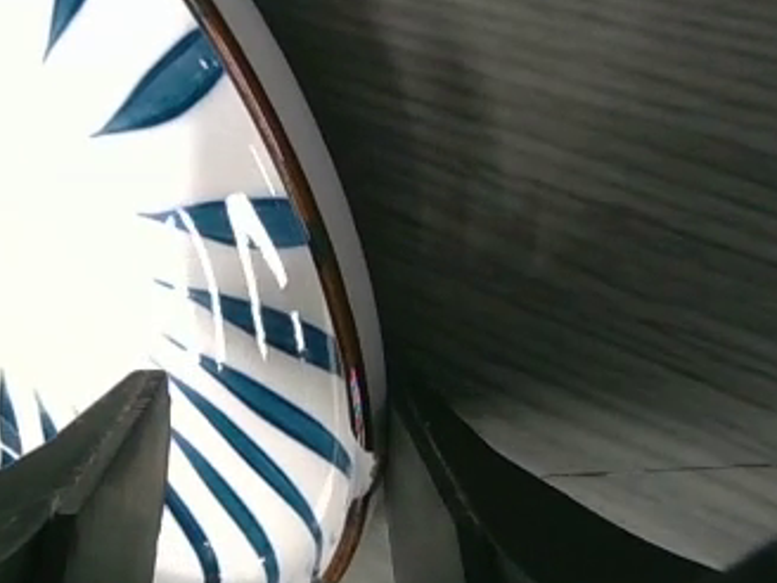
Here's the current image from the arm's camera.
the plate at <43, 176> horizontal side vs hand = left
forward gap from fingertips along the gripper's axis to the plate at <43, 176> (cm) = 4.1
